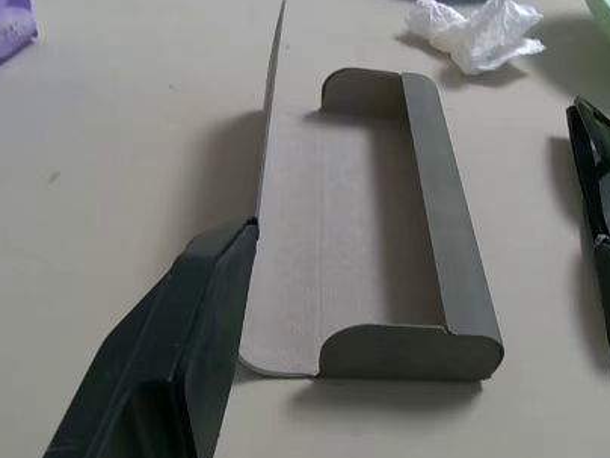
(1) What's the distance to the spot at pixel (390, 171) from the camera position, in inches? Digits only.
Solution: 10.6
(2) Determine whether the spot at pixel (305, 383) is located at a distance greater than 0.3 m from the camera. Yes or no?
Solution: no
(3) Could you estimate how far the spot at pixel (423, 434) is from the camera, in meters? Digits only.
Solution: 0.182
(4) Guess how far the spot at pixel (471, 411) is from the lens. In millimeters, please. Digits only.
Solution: 189
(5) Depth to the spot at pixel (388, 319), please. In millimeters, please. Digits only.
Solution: 212
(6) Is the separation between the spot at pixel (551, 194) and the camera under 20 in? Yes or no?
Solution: yes
